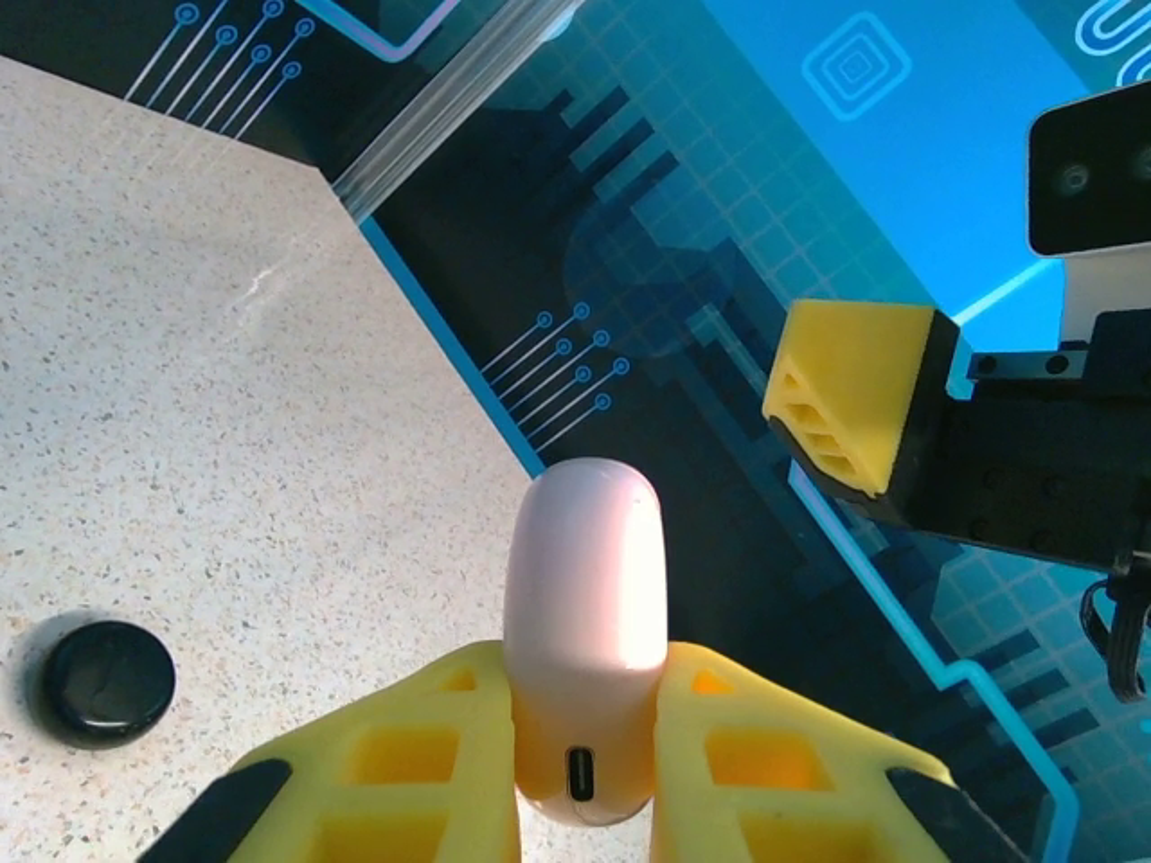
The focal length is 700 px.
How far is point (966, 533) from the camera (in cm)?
19.6
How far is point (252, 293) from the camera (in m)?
0.522
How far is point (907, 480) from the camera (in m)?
0.203
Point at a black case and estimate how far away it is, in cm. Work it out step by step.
Location: (110, 680)
Opposite edges: (107, 621), (107, 745)
Apparent size = 745 - 621 = 124 px
True size: about 4.6 cm
Distance = focal length * true size / apparent size = 700 * 4.6 / 124 = 26.0 cm
